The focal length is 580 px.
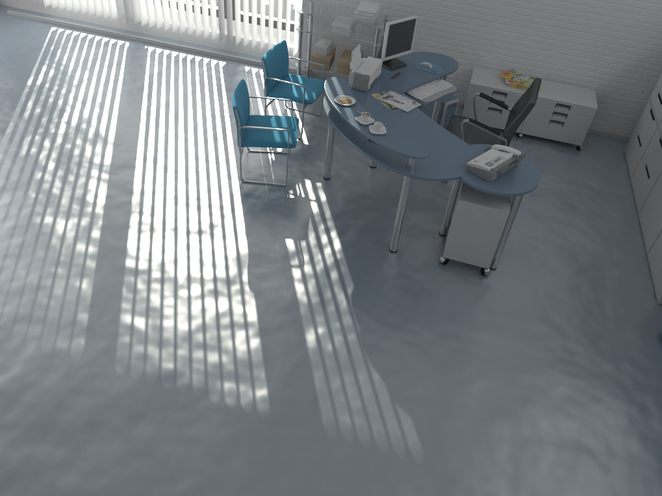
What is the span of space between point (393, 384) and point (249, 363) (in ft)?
2.91

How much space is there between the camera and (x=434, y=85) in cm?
506

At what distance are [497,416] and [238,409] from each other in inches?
59.9

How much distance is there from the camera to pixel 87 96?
230 inches

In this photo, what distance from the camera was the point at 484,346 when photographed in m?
3.79

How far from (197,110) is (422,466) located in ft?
13.6

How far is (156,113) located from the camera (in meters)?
5.69

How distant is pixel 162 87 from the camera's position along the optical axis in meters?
6.11

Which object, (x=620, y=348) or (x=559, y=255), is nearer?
(x=620, y=348)

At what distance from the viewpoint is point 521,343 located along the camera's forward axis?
12.6 feet

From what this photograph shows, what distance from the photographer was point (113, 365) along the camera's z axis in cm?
344

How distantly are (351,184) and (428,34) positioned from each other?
2.08 meters

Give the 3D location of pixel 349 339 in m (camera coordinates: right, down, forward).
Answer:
(0.12, 0.59, 3.74)

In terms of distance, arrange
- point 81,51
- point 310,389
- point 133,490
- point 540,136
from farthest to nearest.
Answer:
point 81,51, point 540,136, point 310,389, point 133,490

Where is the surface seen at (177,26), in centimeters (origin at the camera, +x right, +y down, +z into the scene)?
(-183, -265, 689)

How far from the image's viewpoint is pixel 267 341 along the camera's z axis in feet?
12.1

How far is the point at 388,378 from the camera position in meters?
3.54

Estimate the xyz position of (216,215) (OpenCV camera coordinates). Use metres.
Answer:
(-0.91, -0.26, 4.57)

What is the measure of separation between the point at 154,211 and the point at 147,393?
5.57 ft

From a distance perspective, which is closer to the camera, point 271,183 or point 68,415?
point 68,415

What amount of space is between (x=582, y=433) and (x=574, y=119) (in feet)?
11.2

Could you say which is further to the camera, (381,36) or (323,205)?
(381,36)

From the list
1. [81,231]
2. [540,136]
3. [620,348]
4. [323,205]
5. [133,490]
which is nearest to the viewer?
[133,490]
